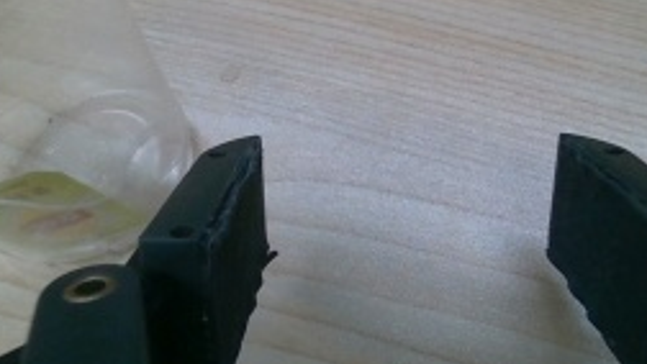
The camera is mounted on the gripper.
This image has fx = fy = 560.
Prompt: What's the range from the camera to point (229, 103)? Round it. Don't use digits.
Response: six inches

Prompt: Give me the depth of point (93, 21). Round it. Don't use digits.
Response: six inches

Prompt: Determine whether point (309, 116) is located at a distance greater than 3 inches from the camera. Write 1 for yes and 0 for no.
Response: 1

